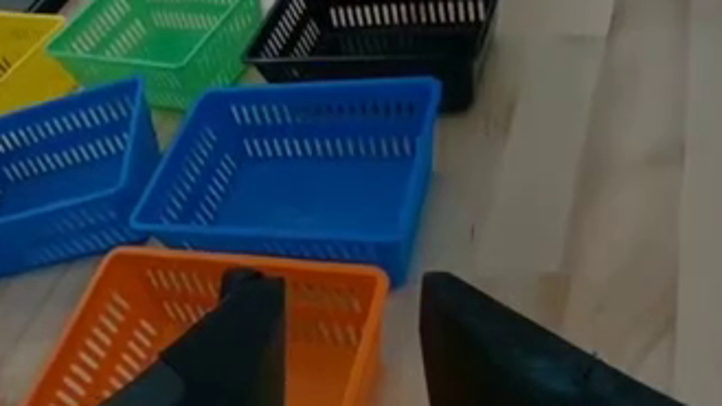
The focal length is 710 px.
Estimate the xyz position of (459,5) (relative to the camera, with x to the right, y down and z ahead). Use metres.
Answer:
(0.068, -0.139, 0.503)

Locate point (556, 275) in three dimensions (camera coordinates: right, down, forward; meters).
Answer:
(0.096, 0.036, 0.363)

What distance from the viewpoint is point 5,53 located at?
62.6 centimetres

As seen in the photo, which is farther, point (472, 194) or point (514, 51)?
point (514, 51)

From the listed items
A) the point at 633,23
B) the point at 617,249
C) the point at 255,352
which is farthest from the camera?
the point at 633,23

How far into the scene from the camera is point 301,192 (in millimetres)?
434

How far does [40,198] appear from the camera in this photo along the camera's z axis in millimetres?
502

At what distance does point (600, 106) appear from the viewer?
1.425 feet

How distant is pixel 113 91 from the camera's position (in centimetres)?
47.4

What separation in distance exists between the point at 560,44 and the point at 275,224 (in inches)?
8.82

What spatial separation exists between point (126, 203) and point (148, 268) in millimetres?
73

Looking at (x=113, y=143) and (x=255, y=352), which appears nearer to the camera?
(x=255, y=352)

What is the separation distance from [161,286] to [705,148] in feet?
0.981

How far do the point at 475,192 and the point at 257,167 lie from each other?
5.52 inches

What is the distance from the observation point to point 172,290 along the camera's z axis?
36.2cm

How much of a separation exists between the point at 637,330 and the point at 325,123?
0.663 ft

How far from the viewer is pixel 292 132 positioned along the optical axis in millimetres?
439

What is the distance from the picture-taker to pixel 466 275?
373 millimetres

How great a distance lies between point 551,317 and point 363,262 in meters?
0.093

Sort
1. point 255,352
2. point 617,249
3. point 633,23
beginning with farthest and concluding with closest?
point 633,23 → point 617,249 → point 255,352

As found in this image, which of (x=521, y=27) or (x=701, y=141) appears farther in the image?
(x=521, y=27)

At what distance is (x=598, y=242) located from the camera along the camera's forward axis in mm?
370

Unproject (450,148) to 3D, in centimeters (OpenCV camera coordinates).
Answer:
(5.3, -3.3, 43.6)
